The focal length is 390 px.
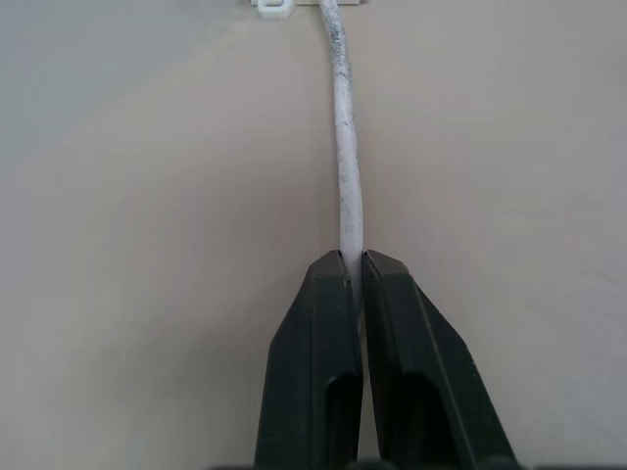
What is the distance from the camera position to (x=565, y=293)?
97 millimetres

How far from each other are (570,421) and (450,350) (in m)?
0.046

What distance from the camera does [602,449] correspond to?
0.269ft

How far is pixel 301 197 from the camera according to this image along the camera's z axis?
0.351 feet

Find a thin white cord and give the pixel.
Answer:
(345, 166)

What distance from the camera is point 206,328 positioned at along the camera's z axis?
3.61 inches

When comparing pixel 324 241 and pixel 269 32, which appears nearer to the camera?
pixel 324 241

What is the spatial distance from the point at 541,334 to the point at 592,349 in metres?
0.012

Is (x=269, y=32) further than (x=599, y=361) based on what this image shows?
Yes

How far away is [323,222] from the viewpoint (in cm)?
10.3

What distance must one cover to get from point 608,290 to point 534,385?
33 millimetres

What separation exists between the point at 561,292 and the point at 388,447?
6.2 cm

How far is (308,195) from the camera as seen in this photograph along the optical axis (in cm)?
10.7

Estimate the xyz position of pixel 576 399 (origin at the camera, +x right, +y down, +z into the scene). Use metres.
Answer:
(0.059, 0.037, 0.086)

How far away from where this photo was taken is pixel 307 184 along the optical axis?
10.8 cm

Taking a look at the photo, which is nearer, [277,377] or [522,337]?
[277,377]

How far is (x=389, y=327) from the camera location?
67mm

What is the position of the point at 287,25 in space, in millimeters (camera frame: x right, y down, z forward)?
(-10, -78, 141)
